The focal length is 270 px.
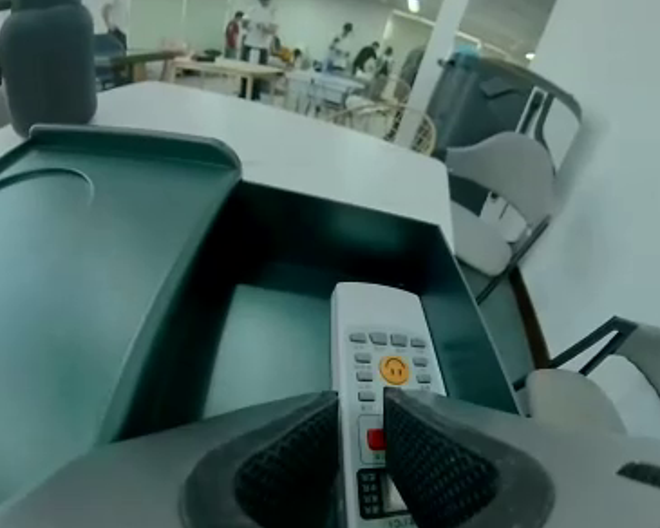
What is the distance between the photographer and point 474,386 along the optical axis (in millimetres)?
116

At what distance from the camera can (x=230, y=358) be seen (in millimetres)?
135

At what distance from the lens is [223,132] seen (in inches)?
14.49

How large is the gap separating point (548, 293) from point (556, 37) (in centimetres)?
221.0

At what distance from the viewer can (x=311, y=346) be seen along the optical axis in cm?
15.2

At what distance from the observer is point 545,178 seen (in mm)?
891

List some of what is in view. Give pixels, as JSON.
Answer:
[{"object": "dark green container", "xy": [18, 279]}]

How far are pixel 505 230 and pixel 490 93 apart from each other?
73.8 centimetres

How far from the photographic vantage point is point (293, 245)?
179 millimetres

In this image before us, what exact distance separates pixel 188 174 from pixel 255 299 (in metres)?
0.080

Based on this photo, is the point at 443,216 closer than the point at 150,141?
No

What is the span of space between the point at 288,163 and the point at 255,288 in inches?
8.49

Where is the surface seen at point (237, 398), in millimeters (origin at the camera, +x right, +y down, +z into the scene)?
(-45, 64, 122)

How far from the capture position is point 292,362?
143 millimetres

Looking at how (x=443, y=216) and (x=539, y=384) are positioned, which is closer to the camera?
(x=443, y=216)

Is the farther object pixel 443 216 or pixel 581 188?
pixel 581 188

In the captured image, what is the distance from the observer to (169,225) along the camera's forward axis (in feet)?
0.336

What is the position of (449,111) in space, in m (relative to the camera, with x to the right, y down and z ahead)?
(0.587, -0.768, 1.183)
